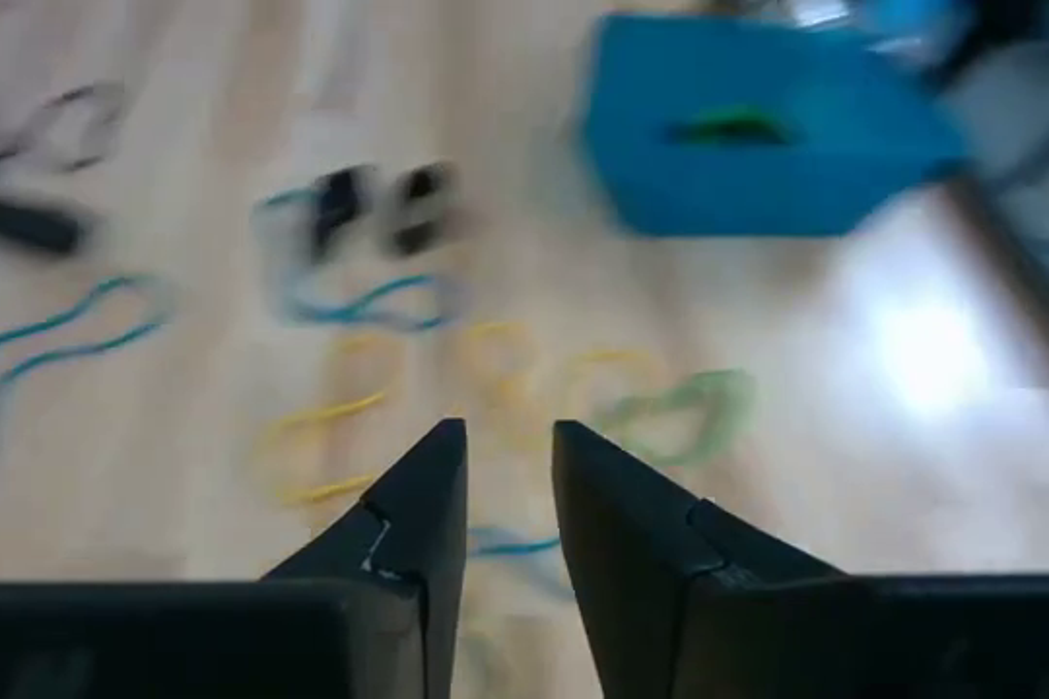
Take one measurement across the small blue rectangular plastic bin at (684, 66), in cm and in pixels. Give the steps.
Actual size ≈ 20.3 cm
Edge pixels: (584, 122), (960, 138)
Size in pixels = √((960 - 584)² + (138 - 122)²) = 376 px
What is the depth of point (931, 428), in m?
0.307
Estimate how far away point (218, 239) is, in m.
0.309
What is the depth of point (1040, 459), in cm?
30.5
